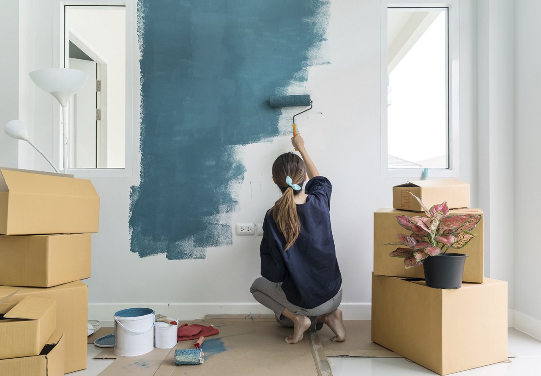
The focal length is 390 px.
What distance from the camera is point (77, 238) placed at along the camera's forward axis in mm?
1913

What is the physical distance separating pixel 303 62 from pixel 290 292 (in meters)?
1.51

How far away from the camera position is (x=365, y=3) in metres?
2.62

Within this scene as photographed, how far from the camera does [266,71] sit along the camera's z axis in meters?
2.61

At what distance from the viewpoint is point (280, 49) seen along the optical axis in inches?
103

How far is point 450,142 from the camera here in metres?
2.68

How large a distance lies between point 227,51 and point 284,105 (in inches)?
21.2

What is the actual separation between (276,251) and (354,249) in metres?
0.75

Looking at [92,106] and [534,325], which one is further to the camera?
[92,106]

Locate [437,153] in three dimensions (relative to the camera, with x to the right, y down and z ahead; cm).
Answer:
(118, -25, 274)

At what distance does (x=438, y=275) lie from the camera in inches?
69.2

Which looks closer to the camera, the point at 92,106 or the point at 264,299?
the point at 264,299

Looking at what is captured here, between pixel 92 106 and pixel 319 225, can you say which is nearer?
pixel 319 225

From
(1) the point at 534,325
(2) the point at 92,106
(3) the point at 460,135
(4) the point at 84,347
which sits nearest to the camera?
(4) the point at 84,347

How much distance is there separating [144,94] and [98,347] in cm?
159

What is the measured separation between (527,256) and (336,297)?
1.20 m

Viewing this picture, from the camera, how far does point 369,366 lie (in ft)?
6.06

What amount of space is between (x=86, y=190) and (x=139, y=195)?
0.61m

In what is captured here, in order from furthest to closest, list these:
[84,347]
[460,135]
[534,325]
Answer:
[460,135]
[534,325]
[84,347]

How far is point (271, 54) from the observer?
2.61 meters

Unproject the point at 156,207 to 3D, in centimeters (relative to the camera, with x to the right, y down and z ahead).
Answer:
(-77, 13, 261)

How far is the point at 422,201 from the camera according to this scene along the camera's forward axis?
192 cm

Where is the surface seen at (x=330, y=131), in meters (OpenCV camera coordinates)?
(0.40, -0.38, 2.61)
